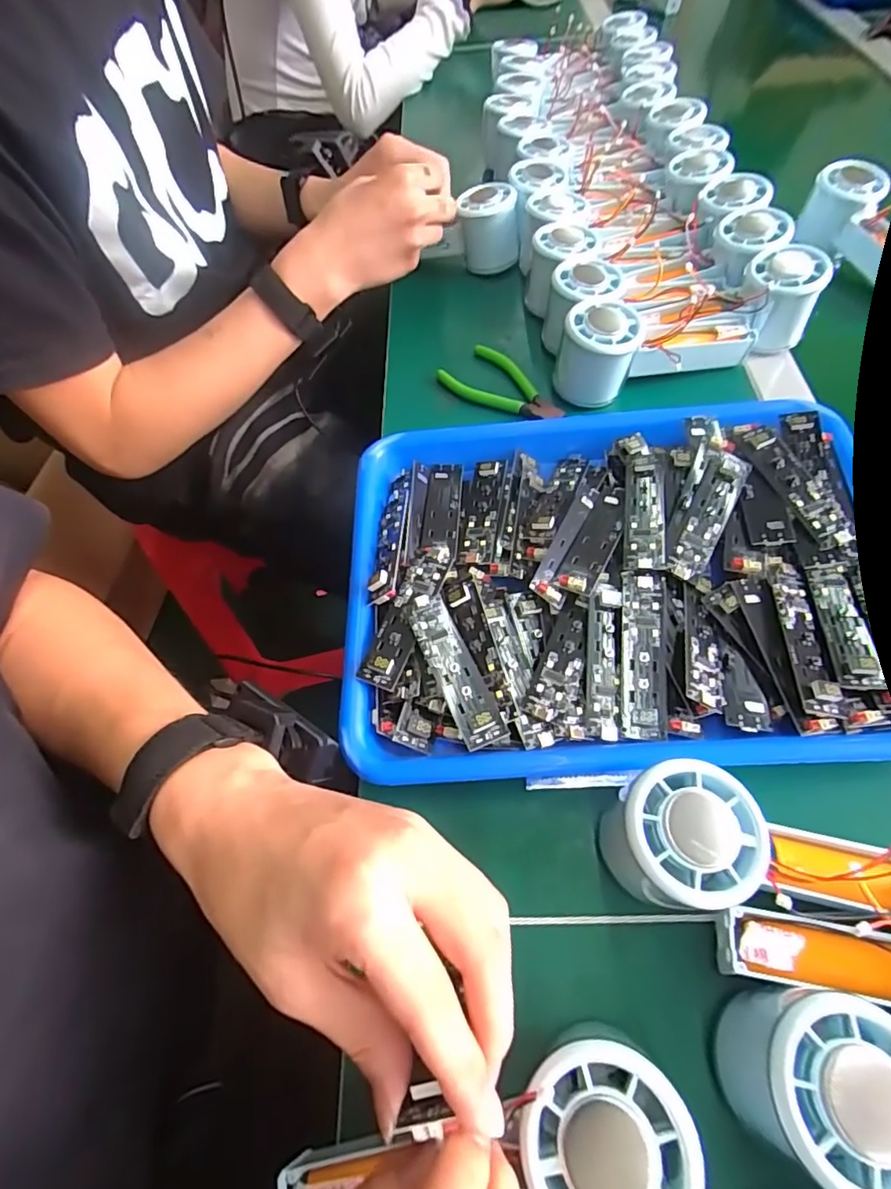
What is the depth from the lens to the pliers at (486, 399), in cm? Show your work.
Opposite edges: (437, 369), (563, 415)
Actual size across the line of sight: about 11.2 cm
Size in the image = sqrt((563 - 437)^2 + (415 - 369)^2) = 134 px
Focal length: about 560 px
Depth = focal length * actual size / size in the image = 560 * 11.2 / 134 = 46.8 cm
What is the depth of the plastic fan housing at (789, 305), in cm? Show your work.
Opposite edges: (810, 245), (753, 355)
Actual size across the line of sight: about 9.9 cm
Size in the image = sqrt((810 - 753)^2 + (355 - 245)^2) = 124 px
Depth = focal length * actual size / size in the image = 560 * 9.9 / 124 = 44.7 cm
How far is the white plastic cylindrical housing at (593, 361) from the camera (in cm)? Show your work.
Opposite edges: (597, 299), (597, 409)
Actual size across the line of sight: about 8.6 cm
Size in the image = 409 - 299 = 110 px
Depth = focal length * actual size / size in the image = 560 * 8.6 / 110 = 43.8 cm
